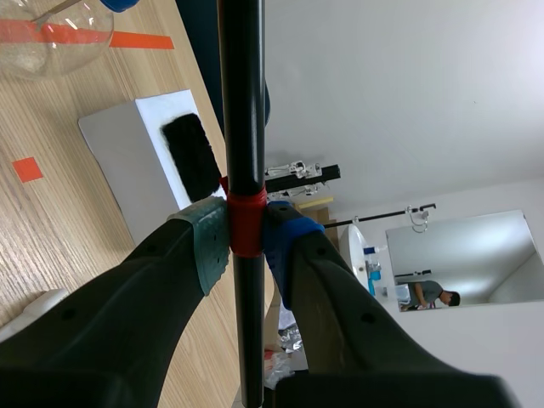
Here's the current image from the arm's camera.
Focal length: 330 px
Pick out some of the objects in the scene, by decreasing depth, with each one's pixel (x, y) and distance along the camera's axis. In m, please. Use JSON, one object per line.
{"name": "mirror", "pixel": [495, 258], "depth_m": 2.536}
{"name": "white sink", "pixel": [352, 242], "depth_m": 2.335}
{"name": "clear plastic bag", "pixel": [291, 338], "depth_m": 2.230}
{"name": "black brush", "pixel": [190, 150], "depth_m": 0.377}
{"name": "clear glass jar", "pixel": [71, 38], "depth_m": 0.349}
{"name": "white box", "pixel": [128, 144], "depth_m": 0.335}
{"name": "orange tape", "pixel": [33, 32], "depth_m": 0.309}
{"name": "orange tape", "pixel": [27, 169], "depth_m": 0.283}

